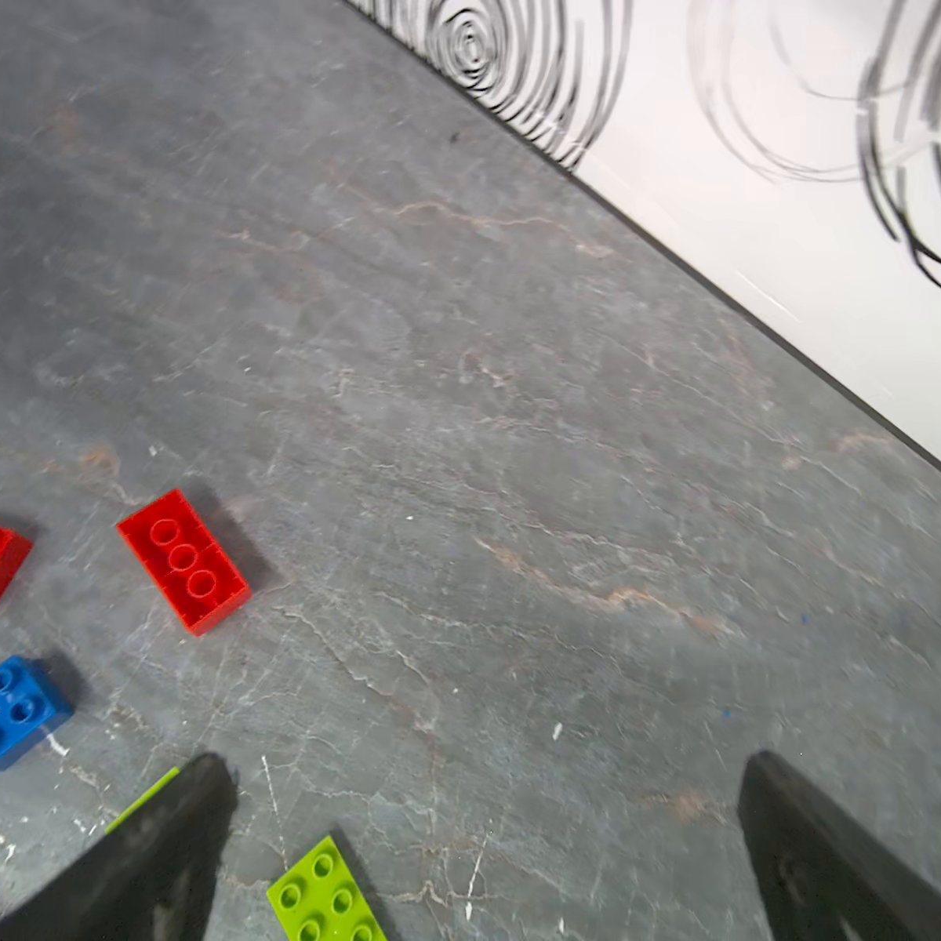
Direction to move the gripper sideways, away from the blue brick @ column 0, row 717: right.
the location of the red lego brick @ column 194, row 573 relative to the blue brick @ column 0, row 717, in camera left/right, up/down, forward/back: 2.4 inches right, 2.0 inches up and 1.5 inches forward
